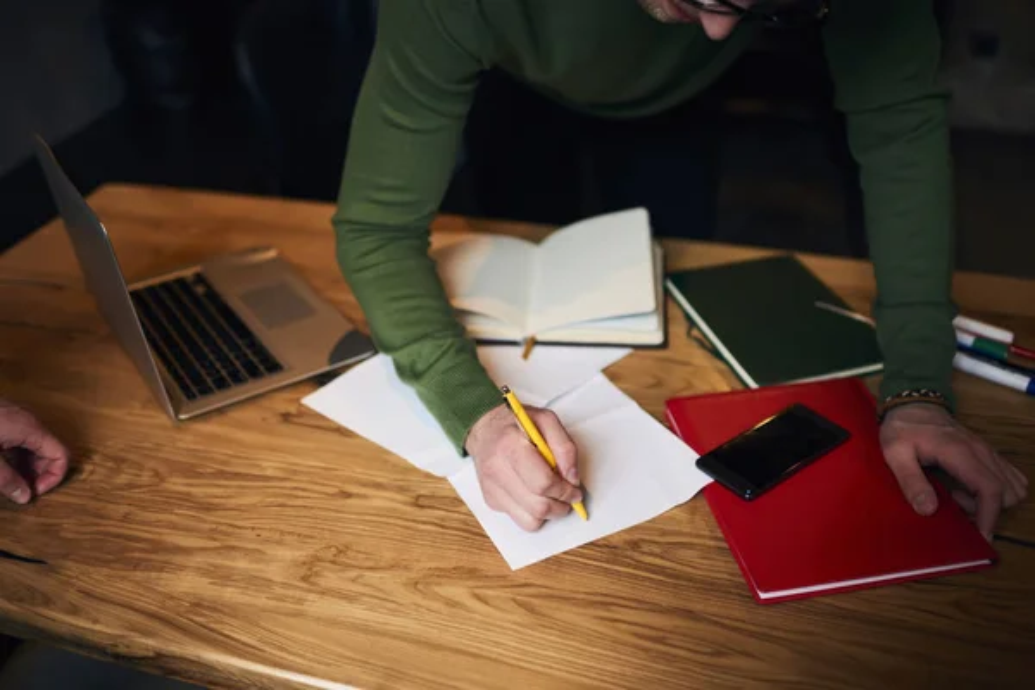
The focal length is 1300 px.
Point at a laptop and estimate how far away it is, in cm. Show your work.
Location: (207, 316)
Edge pixels: (38, 157), (349, 364)
Size in the image = √((349 - 38)² + (364 - 157)²) = 374 px
Physical size ≈ 36.9 cm
Distance from the camera = focal length · physical size / size in the image = 1300 · 36.9 / 374 = 128.3 cm
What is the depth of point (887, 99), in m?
1.231
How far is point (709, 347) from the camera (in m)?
1.268
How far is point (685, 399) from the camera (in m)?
1.190
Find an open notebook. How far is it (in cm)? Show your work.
Location: (561, 283)
Edge pixels: (444, 285), (661, 282)
Size in the image = √((661 - 444)² + (285 - 282)²) = 217 px
Physical size ≈ 22.0 cm
Distance from the camera = focal length · physical size / size in the image = 1300 · 22.0 / 217 = 131.8 cm
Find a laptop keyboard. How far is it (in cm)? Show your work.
Location: (200, 337)
Edge pixels: (140, 288), (254, 380)
Size in the image = √((254 - 140)² + (380 - 288)²) = 146 px
Physical size ≈ 14.5 cm
Distance from the camera = focal length · physical size / size in the image = 1300 · 14.5 / 146 = 129.1 cm
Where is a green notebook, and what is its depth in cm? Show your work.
Location: (775, 321)
Edge pixels: (666, 278), (882, 364)
Size in the image = √((882 - 666)² + (364 - 278)²) = 232 px
Physical size ≈ 22.9 cm
Distance from the camera = focal length · physical size / size in the image = 1300 · 22.9 / 232 = 128.3 cm
